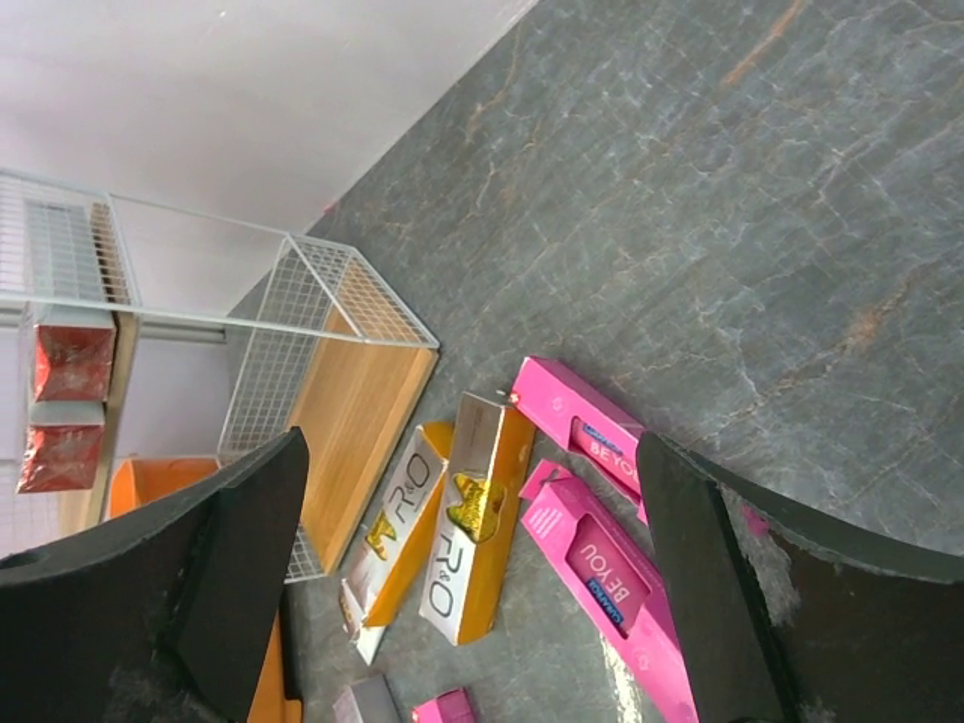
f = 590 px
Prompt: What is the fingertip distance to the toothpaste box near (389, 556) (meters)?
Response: 0.391

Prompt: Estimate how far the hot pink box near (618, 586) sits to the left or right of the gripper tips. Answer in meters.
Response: right by 0.086

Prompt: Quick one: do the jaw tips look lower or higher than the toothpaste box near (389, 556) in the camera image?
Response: higher

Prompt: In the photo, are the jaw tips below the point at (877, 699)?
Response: no

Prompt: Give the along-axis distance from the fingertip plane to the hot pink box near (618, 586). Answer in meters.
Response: 0.046

